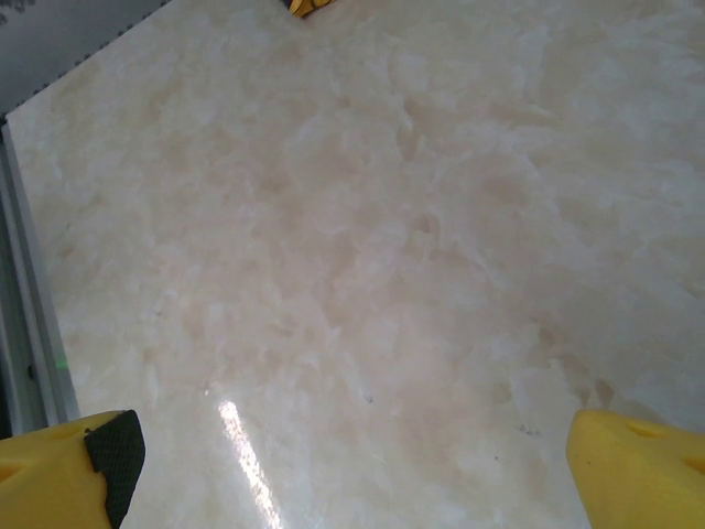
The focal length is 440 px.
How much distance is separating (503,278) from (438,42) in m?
0.191

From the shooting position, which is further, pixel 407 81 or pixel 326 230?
pixel 407 81

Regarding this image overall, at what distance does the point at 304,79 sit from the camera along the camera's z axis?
34.4cm

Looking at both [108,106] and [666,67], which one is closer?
[666,67]

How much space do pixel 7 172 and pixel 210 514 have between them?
373mm

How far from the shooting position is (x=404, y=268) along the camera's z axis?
0.265 meters

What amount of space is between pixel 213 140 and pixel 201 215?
2.66 inches

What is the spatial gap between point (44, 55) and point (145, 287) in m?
0.346

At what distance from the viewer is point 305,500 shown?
0.233 m

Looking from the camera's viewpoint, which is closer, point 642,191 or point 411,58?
point 642,191

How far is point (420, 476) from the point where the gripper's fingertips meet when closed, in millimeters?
152

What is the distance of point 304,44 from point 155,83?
14.4 centimetres

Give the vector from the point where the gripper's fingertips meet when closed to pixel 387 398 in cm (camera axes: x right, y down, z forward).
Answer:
(1.9, 3.6, 14.8)

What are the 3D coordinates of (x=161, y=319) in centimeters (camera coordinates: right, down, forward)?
(-13.3, 3.4, 29.9)

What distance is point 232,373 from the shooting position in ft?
0.889

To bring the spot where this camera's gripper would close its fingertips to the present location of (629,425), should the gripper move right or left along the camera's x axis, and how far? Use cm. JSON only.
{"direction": "right", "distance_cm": 5.2}

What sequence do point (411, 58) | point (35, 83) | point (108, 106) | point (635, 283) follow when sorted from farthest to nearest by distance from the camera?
point (35, 83)
point (108, 106)
point (411, 58)
point (635, 283)

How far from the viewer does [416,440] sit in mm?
229

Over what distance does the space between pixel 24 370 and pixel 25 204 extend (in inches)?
6.01

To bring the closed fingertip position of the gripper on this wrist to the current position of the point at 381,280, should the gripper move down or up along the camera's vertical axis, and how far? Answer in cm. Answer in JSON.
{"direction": "up", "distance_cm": 2.8}

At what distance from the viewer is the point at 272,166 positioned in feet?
1.052

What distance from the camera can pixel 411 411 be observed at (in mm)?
235

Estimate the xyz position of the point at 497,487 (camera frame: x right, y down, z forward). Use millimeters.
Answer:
(71, 108, 212)

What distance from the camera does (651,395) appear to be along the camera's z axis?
0.684 ft

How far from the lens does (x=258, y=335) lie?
27.5 cm

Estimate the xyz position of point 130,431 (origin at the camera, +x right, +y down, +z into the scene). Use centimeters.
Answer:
(-4.7, 3.4, 9.0)

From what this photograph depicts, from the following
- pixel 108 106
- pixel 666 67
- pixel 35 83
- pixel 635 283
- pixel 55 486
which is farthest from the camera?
pixel 35 83
